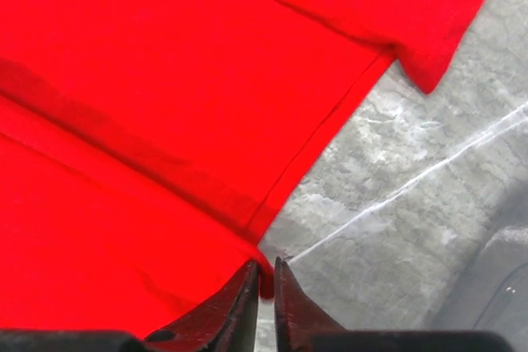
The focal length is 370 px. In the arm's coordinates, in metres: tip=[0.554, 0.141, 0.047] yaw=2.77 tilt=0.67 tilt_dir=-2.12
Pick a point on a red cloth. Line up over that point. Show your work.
Red cloth: pixel (147, 131)
Going straight down, the gripper lands at: (260, 249)
Error right in the picture ≈ -0.048 m
Error up in the picture ≈ 0.055 m
Picture right, in the arm's axes = (cos(yaw), sin(yaw)) = (cos(2.77), sin(2.77)) = (-0.932, 0.363)
Picture up, in the arm's axes = (-sin(yaw), cos(yaw)) = (-0.363, -0.932)
Move = error right × picture right + error up × picture up = -0.048 × (-0.932, 0.363) + 0.055 × (-0.363, -0.932) = (0.025, -0.069) m
Target = tip + move = (0.554, 0.141) + (0.025, -0.069) = (0.579, 0.072) m
Distance to move = √(0.025² + (-0.069)²) = 0.073 m
Lined up already (within 0.02 m)? 0.073 ≥ 0.02, so no
